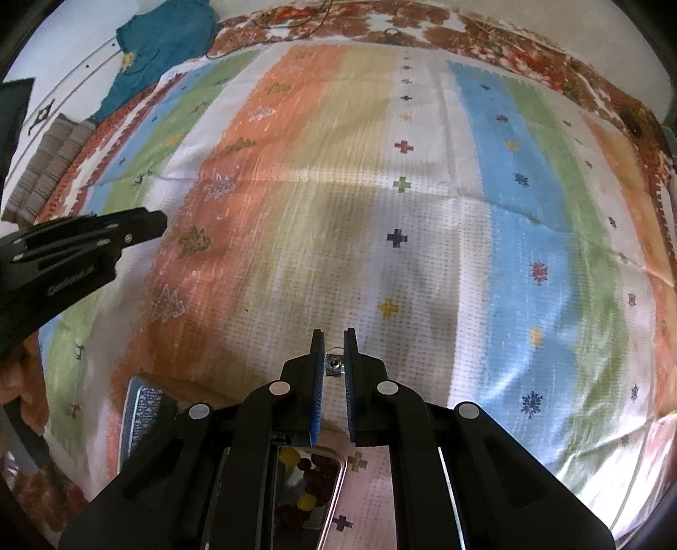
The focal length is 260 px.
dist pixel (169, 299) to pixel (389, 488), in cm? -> That's roughly 23.6 cm.
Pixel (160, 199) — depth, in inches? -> Its depth is about 9.8 in.
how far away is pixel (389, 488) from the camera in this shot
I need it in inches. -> Estimated at 5.2 in.
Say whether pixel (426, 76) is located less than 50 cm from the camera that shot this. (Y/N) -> Y
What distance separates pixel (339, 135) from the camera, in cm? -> Estimated at 25.7 cm.
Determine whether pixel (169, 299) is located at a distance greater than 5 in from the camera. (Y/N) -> Y
